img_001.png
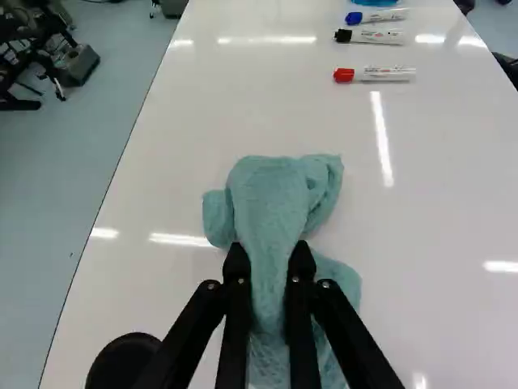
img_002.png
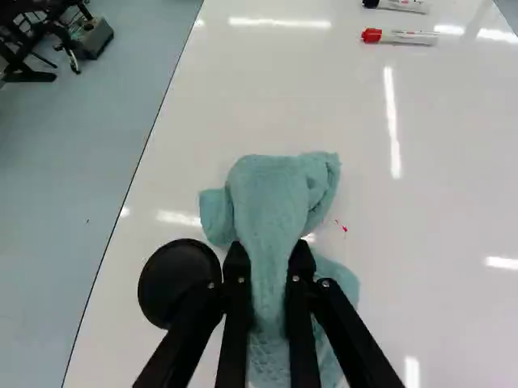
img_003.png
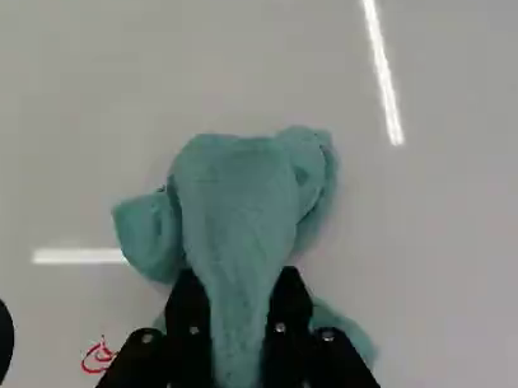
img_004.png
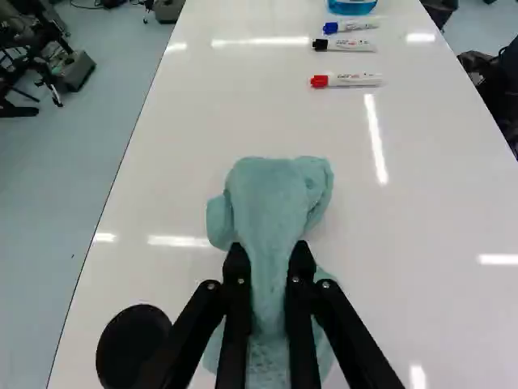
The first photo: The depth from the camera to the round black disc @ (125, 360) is 17.6 centimetres.
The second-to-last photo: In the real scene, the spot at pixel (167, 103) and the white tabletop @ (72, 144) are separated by 8.7 centimetres, point to point.
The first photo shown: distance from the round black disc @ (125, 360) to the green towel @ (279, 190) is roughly 21.4 centimetres
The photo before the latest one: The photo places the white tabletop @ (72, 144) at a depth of 24.6 centimetres.
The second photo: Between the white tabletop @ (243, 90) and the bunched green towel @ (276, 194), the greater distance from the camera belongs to the white tabletop.
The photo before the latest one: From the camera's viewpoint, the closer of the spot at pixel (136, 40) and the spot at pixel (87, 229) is the spot at pixel (87, 229).
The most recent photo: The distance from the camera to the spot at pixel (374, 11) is 43.7 centimetres.
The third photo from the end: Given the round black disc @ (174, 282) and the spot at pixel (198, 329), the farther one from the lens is the round black disc @ (174, 282).
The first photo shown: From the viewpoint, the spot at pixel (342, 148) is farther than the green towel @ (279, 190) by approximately 10.1 centimetres.
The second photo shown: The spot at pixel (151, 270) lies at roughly 20.9 centimetres from the camera.
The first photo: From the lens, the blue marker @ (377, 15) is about 36.6 centimetres away.
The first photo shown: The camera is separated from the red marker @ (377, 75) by 29.3 centimetres.
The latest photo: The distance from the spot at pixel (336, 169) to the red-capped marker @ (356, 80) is 18.1 centimetres.
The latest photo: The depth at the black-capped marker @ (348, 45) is 37.5 centimetres.
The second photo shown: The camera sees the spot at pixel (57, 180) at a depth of 117.2 centimetres.
